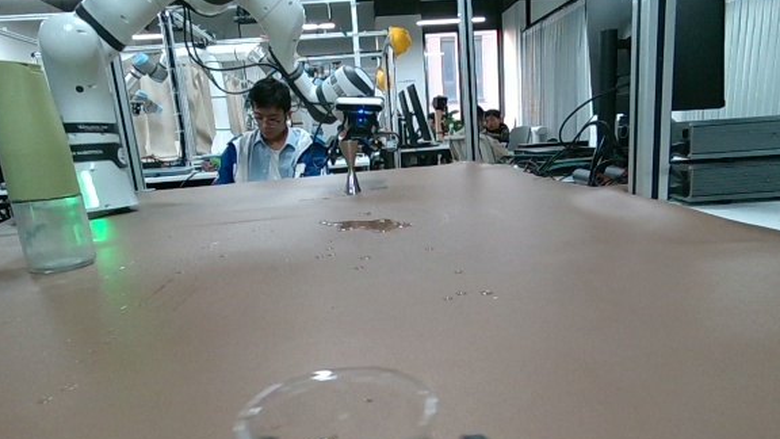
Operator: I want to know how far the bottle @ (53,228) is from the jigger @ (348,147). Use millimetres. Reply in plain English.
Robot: Going straight from the bottle @ (53,228) to the jigger @ (348,147) covers 612 millimetres.
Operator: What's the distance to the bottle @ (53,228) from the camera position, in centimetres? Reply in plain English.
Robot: From where the picture was taken, the bottle @ (53,228) is about 59.0 centimetres away.
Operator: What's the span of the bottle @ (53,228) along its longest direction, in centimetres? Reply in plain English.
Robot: A ruler laid along the bottle @ (53,228) would read about 22.8 centimetres.
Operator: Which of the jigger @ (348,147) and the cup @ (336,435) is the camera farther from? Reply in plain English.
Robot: Given the jigger @ (348,147) and the cup @ (336,435), the farther one from the lens is the jigger.
